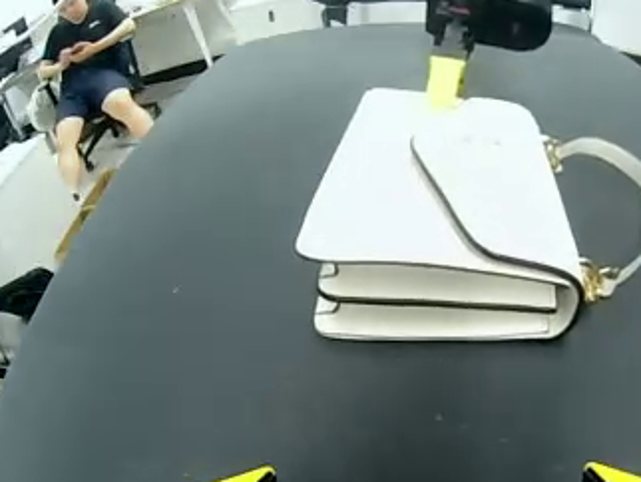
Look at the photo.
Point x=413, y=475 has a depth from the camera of 0.158 metres.
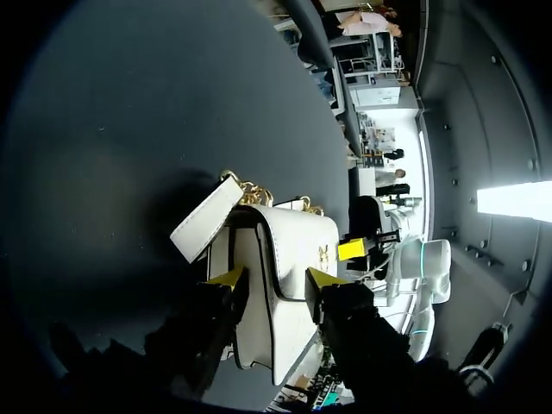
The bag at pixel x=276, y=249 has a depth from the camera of 0.102 metres.
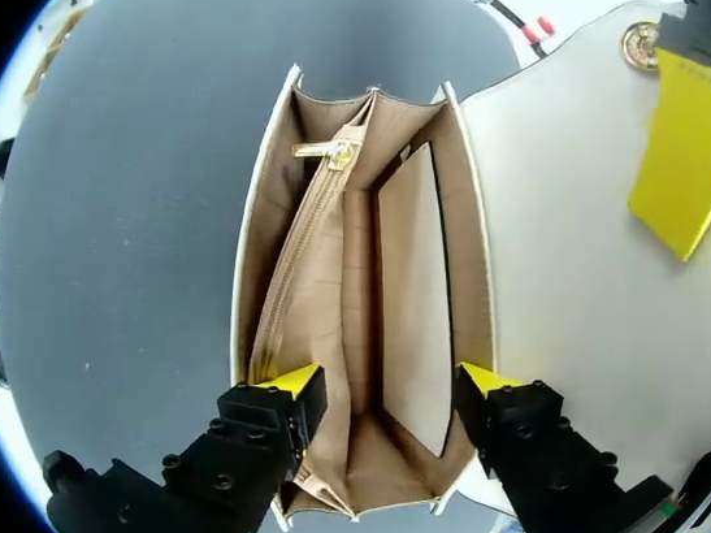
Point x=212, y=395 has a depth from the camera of 0.167 metres.
